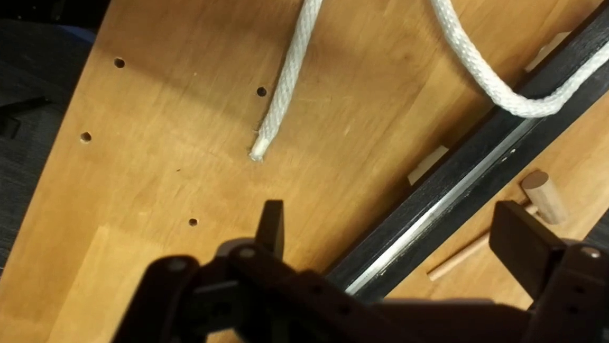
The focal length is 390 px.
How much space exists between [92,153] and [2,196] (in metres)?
1.005

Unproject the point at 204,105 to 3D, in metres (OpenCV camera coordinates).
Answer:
(-0.098, -0.066, 0.388)

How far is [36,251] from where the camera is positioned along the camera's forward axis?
417 mm

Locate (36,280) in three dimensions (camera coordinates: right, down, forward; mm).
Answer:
(-288, 117, 427)

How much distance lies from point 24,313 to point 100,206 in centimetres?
15.7

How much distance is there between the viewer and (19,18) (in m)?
0.538

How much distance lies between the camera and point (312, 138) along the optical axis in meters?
0.410

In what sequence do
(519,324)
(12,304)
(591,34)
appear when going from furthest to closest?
(12,304) > (591,34) > (519,324)

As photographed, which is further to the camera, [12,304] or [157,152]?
[12,304]

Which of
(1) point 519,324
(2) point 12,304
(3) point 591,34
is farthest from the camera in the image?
(2) point 12,304

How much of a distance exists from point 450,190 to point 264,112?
7.97 inches

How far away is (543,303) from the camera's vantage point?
85mm

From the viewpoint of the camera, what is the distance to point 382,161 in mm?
425

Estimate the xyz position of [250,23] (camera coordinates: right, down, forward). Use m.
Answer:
(-0.051, -0.140, 0.368)

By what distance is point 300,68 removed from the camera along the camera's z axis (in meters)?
0.385

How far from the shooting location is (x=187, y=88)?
0.381 m

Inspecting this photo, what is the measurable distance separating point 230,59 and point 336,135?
0.131m

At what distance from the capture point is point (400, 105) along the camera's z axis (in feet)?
1.337

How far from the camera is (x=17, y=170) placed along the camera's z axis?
1126 millimetres

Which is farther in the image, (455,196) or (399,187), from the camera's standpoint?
(399,187)

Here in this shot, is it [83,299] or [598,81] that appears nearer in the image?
[598,81]

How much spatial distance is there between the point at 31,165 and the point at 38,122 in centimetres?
13.2

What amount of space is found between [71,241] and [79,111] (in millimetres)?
140
